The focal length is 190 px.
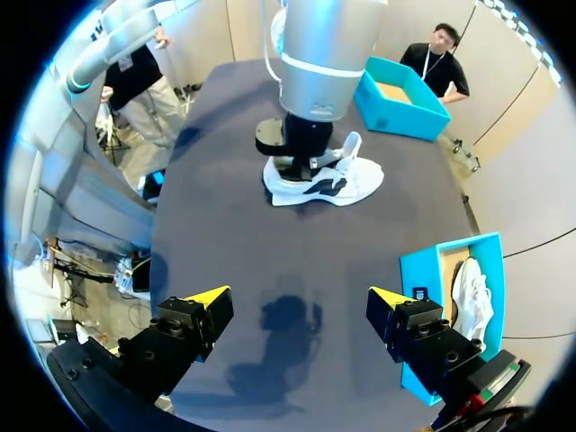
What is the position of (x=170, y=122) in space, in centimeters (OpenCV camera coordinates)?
(-99.5, -75.2, 105.1)

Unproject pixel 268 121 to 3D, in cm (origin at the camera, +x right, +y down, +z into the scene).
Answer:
(-5.3, -16.4, 28.0)

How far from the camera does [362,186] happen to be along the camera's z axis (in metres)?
0.42

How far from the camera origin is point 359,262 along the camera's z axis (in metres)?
0.41

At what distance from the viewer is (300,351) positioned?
343 mm

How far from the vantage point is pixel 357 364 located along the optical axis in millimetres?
334

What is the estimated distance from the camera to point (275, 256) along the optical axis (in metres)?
0.41

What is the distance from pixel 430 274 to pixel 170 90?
1.61m

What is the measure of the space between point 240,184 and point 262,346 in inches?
15.37

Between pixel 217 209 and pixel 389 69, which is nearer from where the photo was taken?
pixel 217 209

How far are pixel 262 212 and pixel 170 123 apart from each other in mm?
1325

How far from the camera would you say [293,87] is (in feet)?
0.58

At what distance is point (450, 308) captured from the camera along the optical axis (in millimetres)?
370

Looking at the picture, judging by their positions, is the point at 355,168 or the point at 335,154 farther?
the point at 355,168

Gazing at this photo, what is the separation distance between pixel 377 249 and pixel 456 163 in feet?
6.95

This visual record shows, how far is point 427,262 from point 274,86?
0.76m

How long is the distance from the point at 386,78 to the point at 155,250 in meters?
1.11

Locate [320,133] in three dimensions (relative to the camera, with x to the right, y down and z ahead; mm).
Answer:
(29, -126, 251)

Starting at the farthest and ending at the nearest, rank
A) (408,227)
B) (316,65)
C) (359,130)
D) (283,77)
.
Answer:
(359,130) → (408,227) → (283,77) → (316,65)

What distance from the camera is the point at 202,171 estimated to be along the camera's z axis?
46.8 centimetres

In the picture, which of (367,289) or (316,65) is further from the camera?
(367,289)

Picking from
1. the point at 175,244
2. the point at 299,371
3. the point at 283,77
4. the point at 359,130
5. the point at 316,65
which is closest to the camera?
the point at 316,65

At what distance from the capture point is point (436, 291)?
271 millimetres
